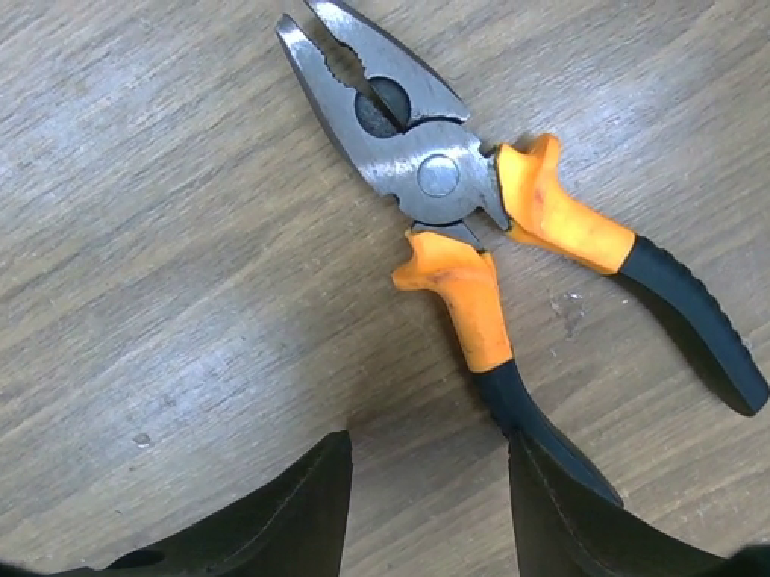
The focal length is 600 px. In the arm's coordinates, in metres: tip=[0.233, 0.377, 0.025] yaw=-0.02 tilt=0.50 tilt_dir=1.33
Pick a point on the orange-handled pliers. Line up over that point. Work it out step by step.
Orange-handled pliers: at (396, 127)
Going straight down, the gripper lands at: (425, 427)
Gap right in the image ~ -0.004 m
Gap up in the image ~ 0.074 m
Image right, in the arm's axes = (cos(yaw), sin(yaw)) = (cos(-0.02), sin(-0.02)) = (1.000, -0.020)
Image up, in the arm's axes = (-sin(yaw), cos(yaw)) = (0.020, 1.000)
Move = gap right * image right + gap up * image up = -0.004 * (1.000, -0.020) + 0.074 * (0.020, 1.000) = (-0.003, 0.074) m
New position = tip + move = (0.233, 0.377) + (-0.003, 0.074) = (0.230, 0.451) m
Length of the move = sqrt((-0.003)**2 + 0.074**2) = 0.074 m
Lined up before moving (within 0.02 m)? 0.074 >= 0.02, so no
